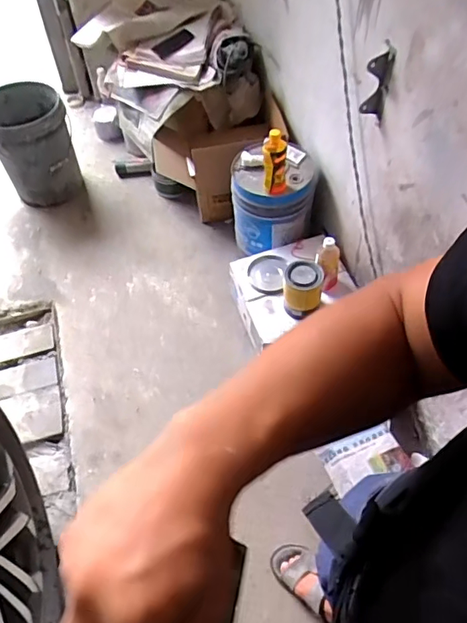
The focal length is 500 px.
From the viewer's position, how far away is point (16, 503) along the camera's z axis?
116.2 cm

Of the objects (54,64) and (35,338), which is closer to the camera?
(35,338)

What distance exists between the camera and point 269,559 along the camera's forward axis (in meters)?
1.20

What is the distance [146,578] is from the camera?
222 mm

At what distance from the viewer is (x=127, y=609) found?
0.22 metres

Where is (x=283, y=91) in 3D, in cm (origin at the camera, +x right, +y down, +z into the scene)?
(17.0, -74.8, 168.6)

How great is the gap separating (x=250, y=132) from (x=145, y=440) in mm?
1238

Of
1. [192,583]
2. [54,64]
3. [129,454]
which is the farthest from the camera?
[54,64]

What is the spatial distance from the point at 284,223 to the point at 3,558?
3.780 ft

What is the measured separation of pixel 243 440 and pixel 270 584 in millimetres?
1081

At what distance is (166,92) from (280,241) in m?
0.70

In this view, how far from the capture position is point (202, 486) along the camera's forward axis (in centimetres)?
25.6

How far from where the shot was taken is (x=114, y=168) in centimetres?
212.0

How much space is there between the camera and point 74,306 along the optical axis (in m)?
1.73

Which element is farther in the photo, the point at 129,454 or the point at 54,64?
the point at 54,64

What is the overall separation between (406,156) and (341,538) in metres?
0.94

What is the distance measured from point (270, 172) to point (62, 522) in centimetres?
112.6

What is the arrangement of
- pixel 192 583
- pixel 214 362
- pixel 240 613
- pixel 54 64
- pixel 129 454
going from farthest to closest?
pixel 54 64
pixel 214 362
pixel 129 454
pixel 240 613
pixel 192 583

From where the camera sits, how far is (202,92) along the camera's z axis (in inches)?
71.01

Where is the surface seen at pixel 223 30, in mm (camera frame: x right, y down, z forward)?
(-35, -1018, 1796)

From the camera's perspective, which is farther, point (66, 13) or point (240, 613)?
point (66, 13)

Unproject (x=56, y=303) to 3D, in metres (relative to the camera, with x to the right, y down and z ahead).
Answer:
(-0.618, -0.027, 1.726)

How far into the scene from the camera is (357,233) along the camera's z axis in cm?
135.0
